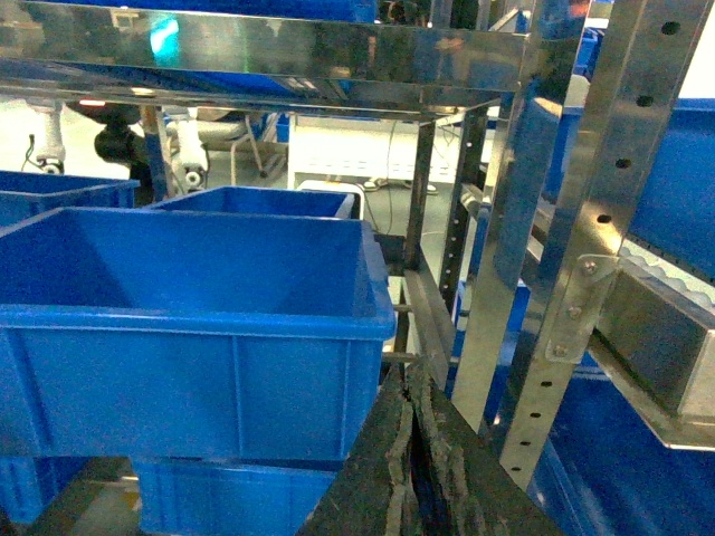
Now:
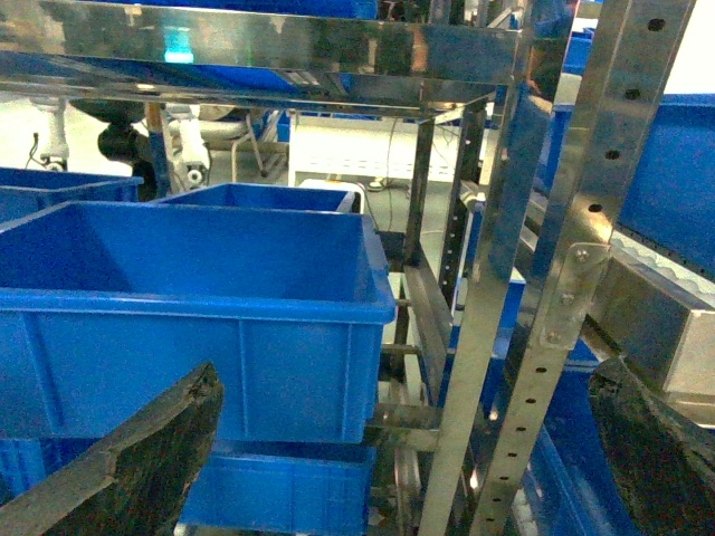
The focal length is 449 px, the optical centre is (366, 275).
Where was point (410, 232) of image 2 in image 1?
[410, 236]
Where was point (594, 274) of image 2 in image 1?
[603, 286]
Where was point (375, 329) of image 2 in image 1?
[375, 345]
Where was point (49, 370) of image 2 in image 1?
[36, 388]
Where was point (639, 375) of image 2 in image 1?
[650, 394]
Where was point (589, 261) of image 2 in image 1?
[597, 274]
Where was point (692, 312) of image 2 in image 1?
[709, 332]
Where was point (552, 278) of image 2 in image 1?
[559, 289]
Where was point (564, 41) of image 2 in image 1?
[575, 43]
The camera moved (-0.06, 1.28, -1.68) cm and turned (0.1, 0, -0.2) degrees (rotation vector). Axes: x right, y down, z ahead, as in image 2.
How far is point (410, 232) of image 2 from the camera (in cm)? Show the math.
In image 1: (410, 236)
Lens distortion: small
With the camera's turn undone = (410, 236) rotated by (-0.1, 0, 0.2) degrees = (410, 237)
Disparity in y = 237 − 232 = 5 px, too small to triangulate
Depth by eye ≈ 113.7 cm
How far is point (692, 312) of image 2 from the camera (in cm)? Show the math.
In image 1: (709, 332)
Lens distortion: small
With the camera's turn undone = (709, 332) rotated by (-0.1, 0, 0.2) degrees = (709, 334)
Disparity in y = 334 − 312 = 22 px
Pixels from centre = 334 − 275 = 59 px
Depth = (focal length × move down − pixels from centre × move ahead) / disparity = (449 × 1.28 − 59 × (-1.68)) / 22 = (574.72 − (-99.12)) / 22 = 673.84 / 22 = 30.6 cm
